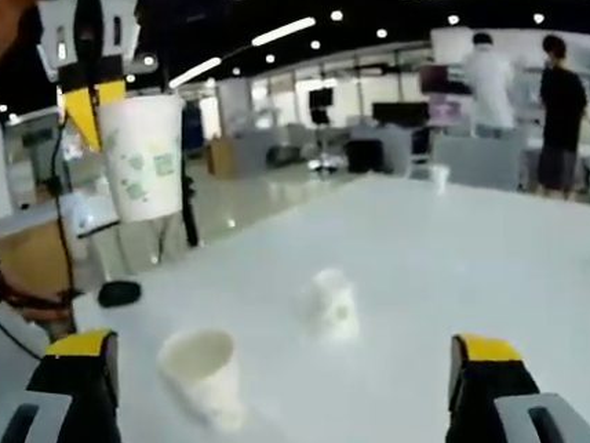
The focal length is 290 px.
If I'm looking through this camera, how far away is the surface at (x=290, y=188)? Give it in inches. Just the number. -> 169.2
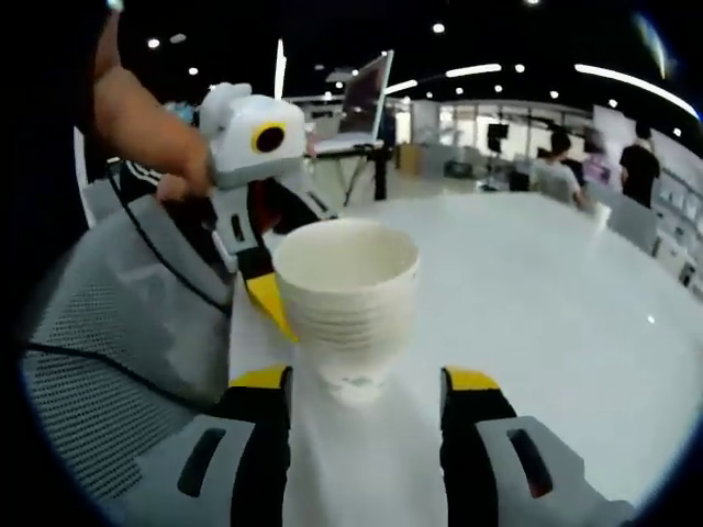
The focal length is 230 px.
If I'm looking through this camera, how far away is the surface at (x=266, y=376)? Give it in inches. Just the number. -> 3.5
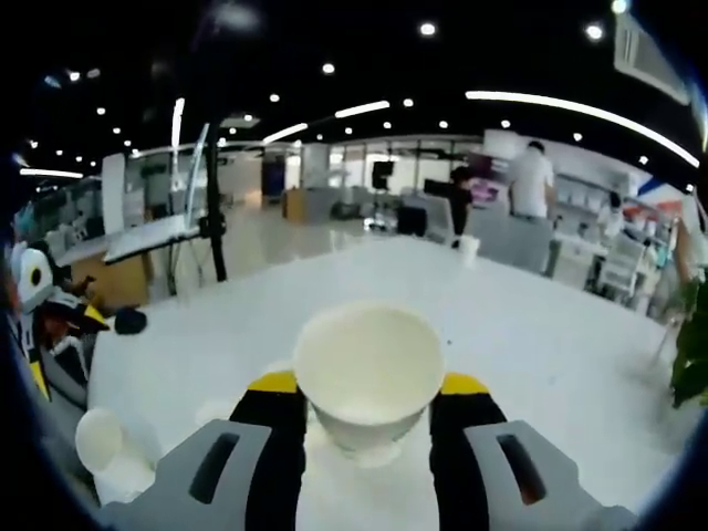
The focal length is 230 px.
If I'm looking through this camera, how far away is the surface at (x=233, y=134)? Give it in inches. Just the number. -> 183.7
